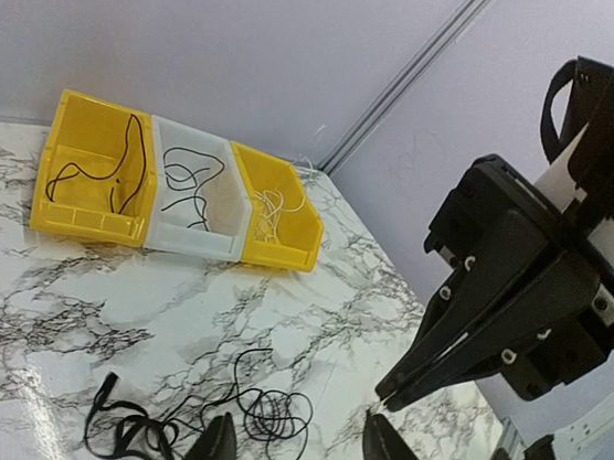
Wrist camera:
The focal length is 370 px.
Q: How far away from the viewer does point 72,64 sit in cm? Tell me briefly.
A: Relative to the camera, point 72,64 sits at a depth of 39.2 centimetres.
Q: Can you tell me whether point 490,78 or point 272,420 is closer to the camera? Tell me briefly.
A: Comparing point 490,78 and point 272,420, the smaller distance from the camera belongs to point 272,420.
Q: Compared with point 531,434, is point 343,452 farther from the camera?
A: no
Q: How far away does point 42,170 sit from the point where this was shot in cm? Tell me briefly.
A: Along the camera's viewing axis, point 42,170 is 28.0 centimetres out.
